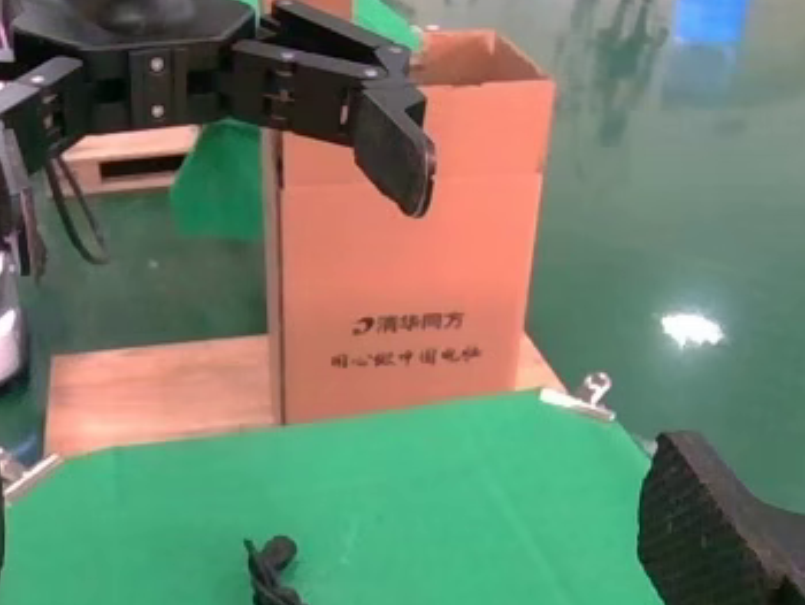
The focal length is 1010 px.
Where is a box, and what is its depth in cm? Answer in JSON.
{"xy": [396, 290], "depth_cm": 132.9}
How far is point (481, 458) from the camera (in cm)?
91.3
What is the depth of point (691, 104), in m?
2.91
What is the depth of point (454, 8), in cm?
369.1
